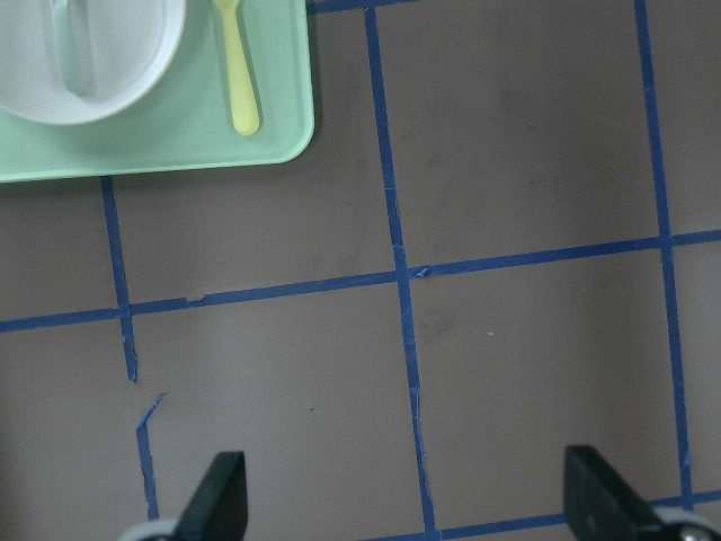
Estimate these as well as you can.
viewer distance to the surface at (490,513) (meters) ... 0.476
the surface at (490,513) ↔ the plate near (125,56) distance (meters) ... 0.512
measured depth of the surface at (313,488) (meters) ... 0.470
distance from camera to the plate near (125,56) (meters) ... 0.439
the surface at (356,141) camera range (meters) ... 0.452
